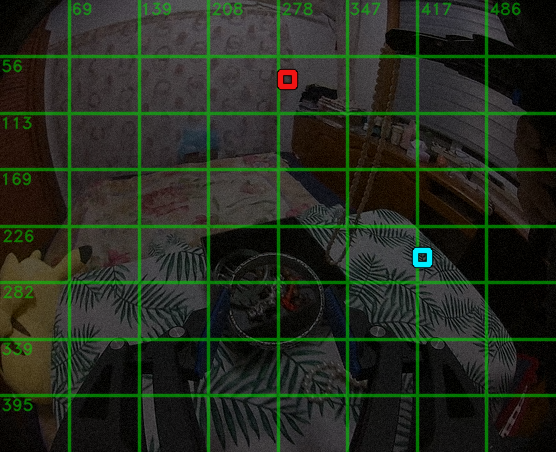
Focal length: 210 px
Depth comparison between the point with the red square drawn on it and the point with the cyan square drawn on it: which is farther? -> point with the red square drawn on it
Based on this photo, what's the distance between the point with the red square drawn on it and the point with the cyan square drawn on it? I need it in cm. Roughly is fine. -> 206
